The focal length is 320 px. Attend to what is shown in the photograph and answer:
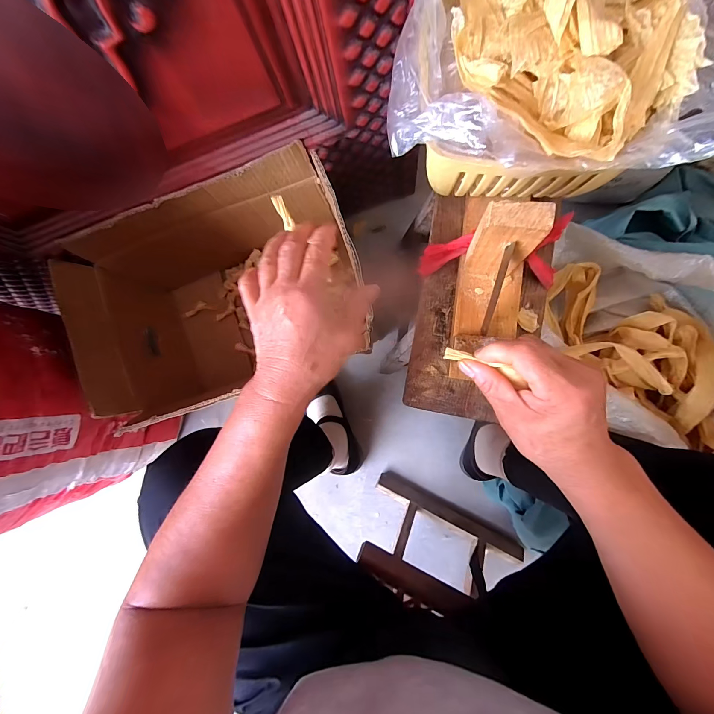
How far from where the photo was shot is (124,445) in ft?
2.027

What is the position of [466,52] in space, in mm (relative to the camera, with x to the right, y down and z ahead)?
(81, -227, 239)

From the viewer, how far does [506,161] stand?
0.235 meters

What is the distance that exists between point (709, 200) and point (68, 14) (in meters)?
0.894

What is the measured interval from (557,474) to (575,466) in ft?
0.053

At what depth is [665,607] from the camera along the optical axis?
216mm

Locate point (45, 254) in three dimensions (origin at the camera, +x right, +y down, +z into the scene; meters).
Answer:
(-0.515, -0.169, 0.528)

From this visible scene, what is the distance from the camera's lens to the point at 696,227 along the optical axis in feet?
1.691

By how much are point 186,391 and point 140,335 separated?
143 mm

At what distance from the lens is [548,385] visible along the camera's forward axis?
210 millimetres

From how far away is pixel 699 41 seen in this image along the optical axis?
21.2 cm

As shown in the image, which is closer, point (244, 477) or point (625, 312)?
point (244, 477)

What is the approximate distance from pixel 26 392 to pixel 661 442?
82.5 cm

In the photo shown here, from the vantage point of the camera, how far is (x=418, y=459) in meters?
0.707

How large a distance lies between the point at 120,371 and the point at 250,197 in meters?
0.366

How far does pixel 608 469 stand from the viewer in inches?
8.68

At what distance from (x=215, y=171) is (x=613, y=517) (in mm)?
586

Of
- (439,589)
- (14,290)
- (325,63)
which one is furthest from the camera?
(14,290)

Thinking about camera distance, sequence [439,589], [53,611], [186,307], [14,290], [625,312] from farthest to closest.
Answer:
1. [53,611]
2. [186,307]
3. [14,290]
4. [625,312]
5. [439,589]

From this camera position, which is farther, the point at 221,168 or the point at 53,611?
the point at 53,611

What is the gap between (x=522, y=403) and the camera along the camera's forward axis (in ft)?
0.763

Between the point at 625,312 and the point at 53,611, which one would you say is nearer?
the point at 625,312

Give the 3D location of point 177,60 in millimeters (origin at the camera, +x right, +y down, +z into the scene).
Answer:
(-178, -294, 317)
